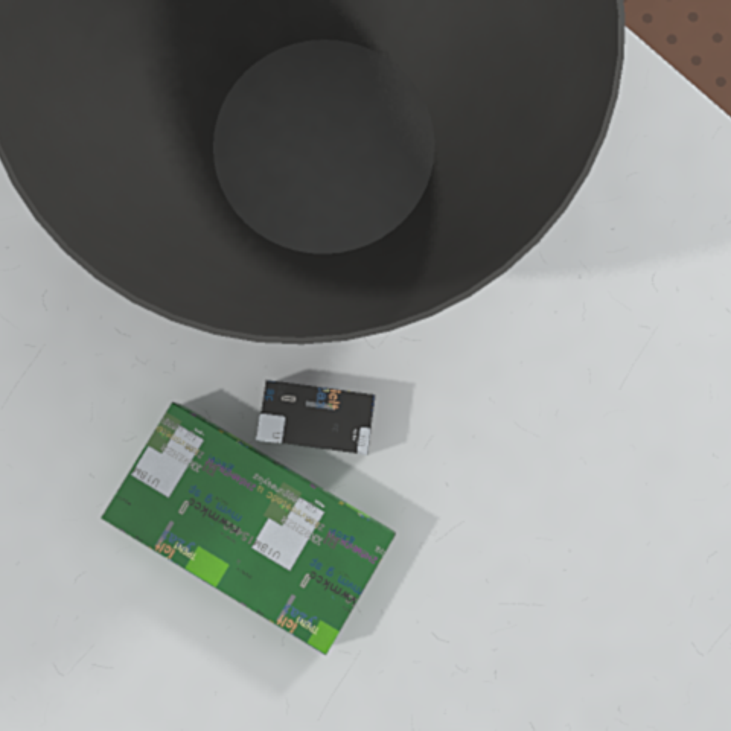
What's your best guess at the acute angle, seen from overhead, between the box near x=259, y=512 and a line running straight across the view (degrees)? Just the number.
31

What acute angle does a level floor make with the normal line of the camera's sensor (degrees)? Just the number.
84

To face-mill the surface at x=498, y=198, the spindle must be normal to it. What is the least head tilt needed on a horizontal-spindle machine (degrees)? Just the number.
28

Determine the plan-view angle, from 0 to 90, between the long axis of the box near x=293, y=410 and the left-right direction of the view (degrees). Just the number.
8

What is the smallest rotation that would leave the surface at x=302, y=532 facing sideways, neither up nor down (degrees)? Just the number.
90

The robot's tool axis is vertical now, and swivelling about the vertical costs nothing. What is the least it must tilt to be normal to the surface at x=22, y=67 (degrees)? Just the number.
71

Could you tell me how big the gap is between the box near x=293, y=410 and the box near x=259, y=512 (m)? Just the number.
0.005

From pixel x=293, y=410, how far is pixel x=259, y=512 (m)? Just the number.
0.053

